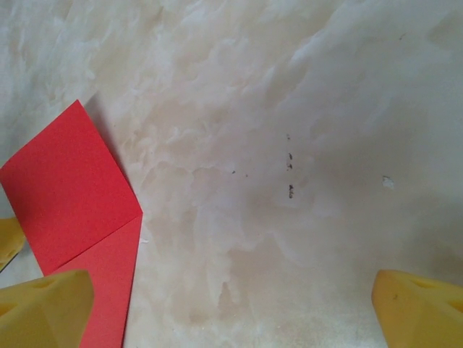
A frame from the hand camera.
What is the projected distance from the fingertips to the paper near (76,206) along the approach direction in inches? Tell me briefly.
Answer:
4.3 inches or so.
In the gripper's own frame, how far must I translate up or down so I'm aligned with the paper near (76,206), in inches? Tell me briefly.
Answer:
Move 1.5 inches down.
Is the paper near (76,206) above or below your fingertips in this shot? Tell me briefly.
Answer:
In the shot, the paper near (76,206) is above the fingertips.
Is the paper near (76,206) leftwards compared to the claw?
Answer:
Yes.
